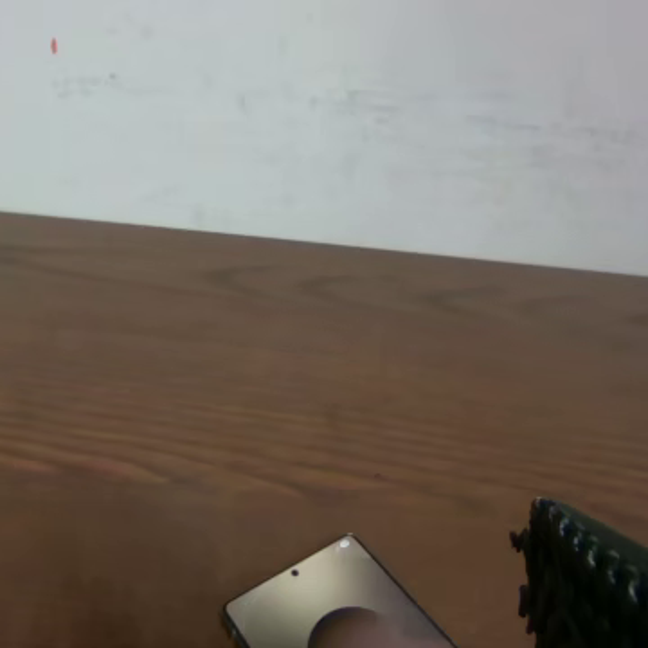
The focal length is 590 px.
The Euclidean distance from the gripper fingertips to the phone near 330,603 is 0.19 m.
